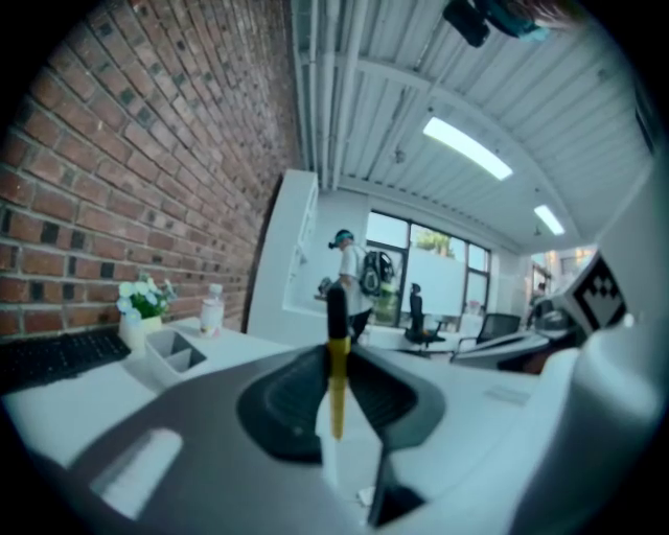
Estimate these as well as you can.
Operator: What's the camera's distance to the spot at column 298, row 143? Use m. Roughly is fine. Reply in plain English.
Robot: From the viewpoint of this photo, the spot at column 298, row 143 is 1.4 m away.
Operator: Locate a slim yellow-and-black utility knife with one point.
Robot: column 337, row 366
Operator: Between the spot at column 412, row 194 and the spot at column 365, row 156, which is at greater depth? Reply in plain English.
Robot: Of the spot at column 412, row 194 and the spot at column 365, row 156, the one farther from the camera is the spot at column 412, row 194.
